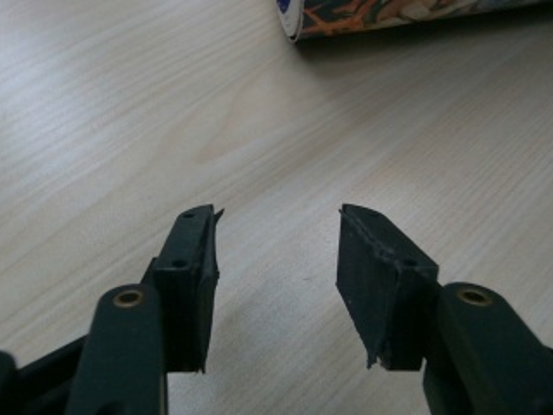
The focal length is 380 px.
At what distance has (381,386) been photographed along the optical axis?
4.56 inches

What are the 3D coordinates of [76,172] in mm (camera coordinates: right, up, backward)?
(-89, 16, -160)

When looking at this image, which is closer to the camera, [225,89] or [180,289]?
[180,289]

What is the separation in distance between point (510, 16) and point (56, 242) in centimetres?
25.9

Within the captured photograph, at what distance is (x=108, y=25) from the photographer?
0.723ft

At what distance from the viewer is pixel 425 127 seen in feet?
0.57

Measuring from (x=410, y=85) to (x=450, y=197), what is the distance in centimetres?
6.6

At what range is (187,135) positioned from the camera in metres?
0.17

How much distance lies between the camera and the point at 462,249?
141 mm

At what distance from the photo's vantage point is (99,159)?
6.43 inches

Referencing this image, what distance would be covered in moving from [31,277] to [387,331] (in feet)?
0.42

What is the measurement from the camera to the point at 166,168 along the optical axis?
16.1 centimetres

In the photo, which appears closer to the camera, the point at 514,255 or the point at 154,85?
the point at 514,255

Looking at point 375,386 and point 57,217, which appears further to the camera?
point 57,217

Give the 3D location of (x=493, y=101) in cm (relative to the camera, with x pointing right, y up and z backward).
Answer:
(10.1, 5.0, -18.2)

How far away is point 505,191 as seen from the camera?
0.507 ft

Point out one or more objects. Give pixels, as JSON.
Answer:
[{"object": "magazine", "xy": [403, 12]}]

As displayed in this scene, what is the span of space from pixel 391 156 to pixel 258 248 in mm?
71
